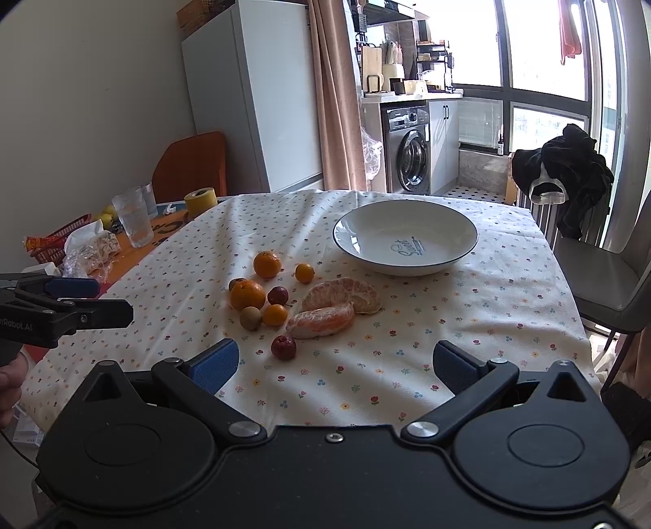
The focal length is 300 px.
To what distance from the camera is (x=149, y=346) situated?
31.5 centimetres

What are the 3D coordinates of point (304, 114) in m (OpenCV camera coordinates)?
(-0.131, -0.675, 1.213)

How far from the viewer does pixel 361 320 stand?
0.33 metres

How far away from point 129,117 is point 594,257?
207.7 centimetres

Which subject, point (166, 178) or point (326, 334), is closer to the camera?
point (326, 334)

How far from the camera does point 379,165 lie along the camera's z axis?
1675mm

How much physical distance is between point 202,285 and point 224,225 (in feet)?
0.65

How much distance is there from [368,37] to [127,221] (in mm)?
1766

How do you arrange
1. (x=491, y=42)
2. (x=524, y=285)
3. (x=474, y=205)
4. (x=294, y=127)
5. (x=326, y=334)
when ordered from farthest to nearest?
(x=491, y=42), (x=294, y=127), (x=474, y=205), (x=524, y=285), (x=326, y=334)

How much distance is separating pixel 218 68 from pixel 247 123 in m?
0.31

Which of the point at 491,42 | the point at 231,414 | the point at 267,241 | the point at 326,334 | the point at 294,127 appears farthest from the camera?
the point at 491,42

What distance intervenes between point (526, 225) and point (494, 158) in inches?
95.70

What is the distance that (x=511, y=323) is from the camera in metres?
0.28

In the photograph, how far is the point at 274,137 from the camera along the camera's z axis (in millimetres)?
1134

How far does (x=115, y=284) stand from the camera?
43.7cm

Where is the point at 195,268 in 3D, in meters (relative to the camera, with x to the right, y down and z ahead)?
(-0.229, 0.000, 0.461)

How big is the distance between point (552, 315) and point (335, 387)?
0.852 feet

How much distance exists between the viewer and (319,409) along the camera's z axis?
23.8 centimetres

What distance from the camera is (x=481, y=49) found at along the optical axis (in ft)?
6.47

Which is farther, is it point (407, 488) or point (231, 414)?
point (231, 414)

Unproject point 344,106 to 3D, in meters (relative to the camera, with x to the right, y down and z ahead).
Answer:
(0.045, -0.764, 1.285)

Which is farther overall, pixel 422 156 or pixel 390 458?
pixel 422 156

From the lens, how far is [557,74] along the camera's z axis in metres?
1.60
